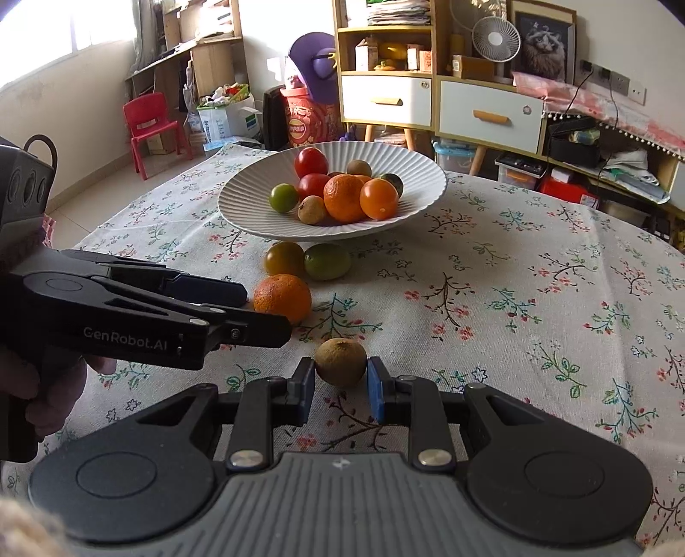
The 3D distance between the small brown fruit at x=341, y=362 and the white ribbed plate at x=248, y=206 comes to 7.7 inches.
The 3D distance between the tabletop at x=535, y=266 and the spot at x=342, y=27 comes to 46.7 inches.
The 3D distance between the spot at x=89, y=222 and the spot at x=497, y=278 comes to 68.1 inches.
The 3D distance between the spot at x=564, y=152 and the spot at x=236, y=167 comes to 38.9 inches.
